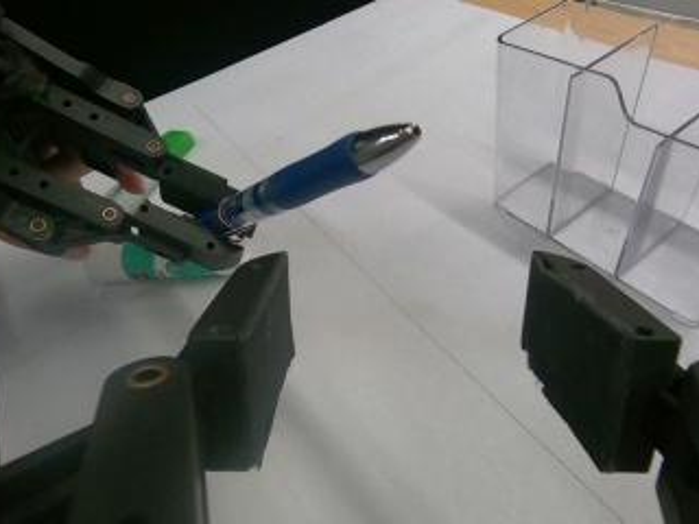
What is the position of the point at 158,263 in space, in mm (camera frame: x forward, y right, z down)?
(277, -110, 1)

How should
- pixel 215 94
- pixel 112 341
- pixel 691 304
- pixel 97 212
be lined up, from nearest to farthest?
pixel 97 212, pixel 691 304, pixel 112 341, pixel 215 94

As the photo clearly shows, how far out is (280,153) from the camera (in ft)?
1.198

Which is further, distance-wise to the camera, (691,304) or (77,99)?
(691,304)

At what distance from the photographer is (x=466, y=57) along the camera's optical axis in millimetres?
413

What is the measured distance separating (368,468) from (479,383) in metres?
0.061

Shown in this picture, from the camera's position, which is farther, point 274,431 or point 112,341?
point 112,341

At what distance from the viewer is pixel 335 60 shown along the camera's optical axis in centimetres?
45.8

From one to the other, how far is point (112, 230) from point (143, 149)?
0.033 m

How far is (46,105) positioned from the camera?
174mm

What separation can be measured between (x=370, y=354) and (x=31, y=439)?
17.1 cm

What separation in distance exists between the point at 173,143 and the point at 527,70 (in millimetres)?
280

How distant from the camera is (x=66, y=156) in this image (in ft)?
0.717

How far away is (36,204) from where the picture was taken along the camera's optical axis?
6.65 inches

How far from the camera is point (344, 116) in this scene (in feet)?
1.261

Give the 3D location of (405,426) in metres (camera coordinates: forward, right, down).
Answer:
(0.204, 0.024, 0.071)

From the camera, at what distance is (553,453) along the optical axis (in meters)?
0.184
